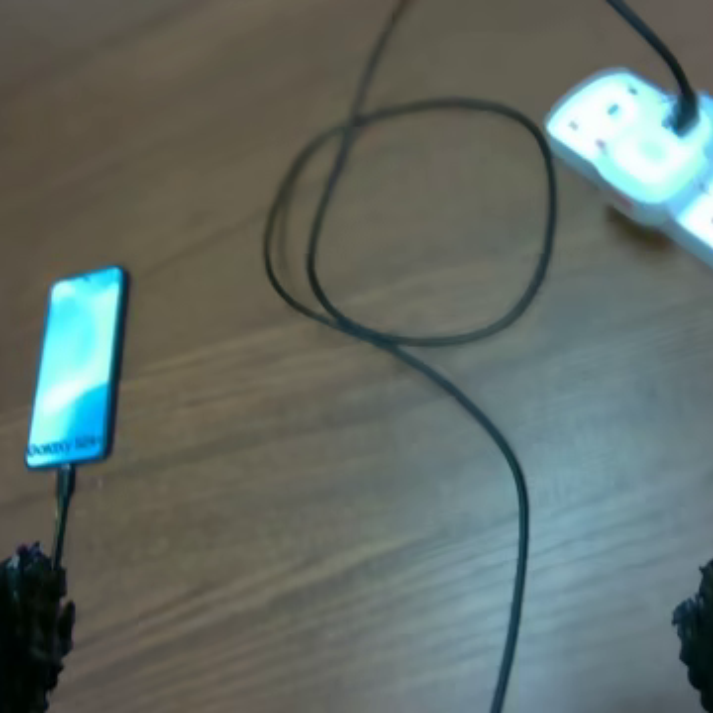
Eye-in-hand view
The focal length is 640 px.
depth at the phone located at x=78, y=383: 0.49 m.
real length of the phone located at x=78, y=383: 0.15 m.
